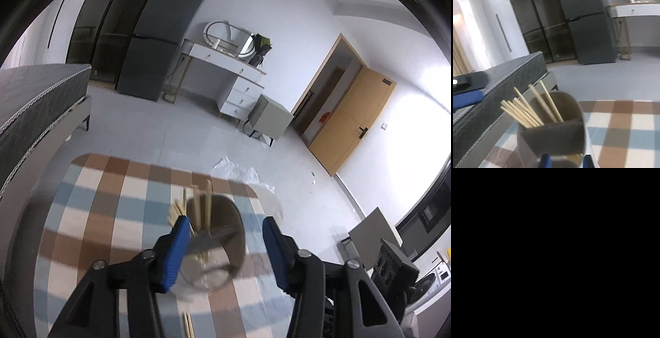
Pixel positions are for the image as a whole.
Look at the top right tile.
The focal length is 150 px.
Which is farther out, the checked tablecloth at (x=641, y=146) or the fridge at (x=583, y=12)?
A: the checked tablecloth
B: the fridge
B
Could you estimate how far the dark bed at (x=495, y=97) is from the camera?
A: 50 cm
B: 84 cm
B
When you look at this picture and think about how far things are from the camera, which would you say is nearer, the grey-brown utensil holder at (x=556, y=134) or the point at (x=654, y=79)?
A: the point at (x=654, y=79)
B: the grey-brown utensil holder at (x=556, y=134)
B
